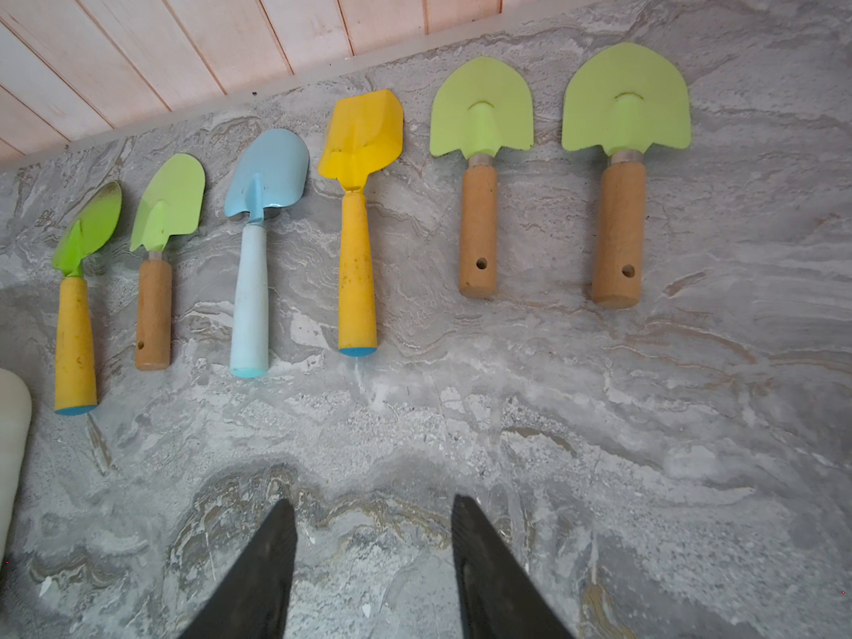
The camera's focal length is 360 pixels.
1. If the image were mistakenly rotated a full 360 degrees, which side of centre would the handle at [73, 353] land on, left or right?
left
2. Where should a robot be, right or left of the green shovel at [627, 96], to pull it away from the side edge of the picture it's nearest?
left
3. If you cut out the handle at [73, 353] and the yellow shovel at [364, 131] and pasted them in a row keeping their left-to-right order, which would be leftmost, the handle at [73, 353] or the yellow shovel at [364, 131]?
the handle
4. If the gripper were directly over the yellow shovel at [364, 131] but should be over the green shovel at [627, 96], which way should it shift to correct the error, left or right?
right
